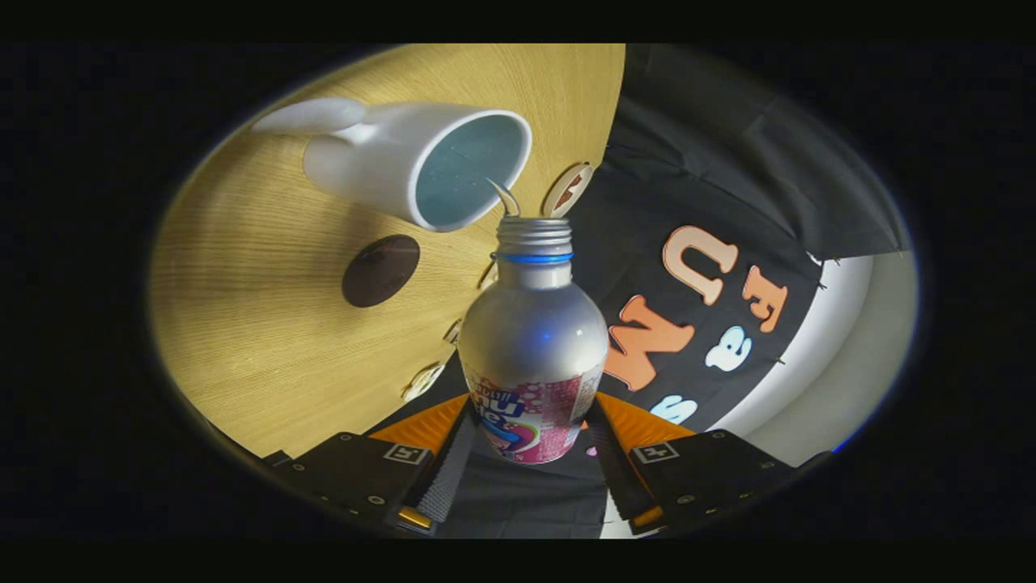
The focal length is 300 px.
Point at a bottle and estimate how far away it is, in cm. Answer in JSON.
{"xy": [534, 330], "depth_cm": 9.5}
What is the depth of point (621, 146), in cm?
71.1
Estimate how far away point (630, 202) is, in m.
0.76
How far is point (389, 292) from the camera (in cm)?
36.8
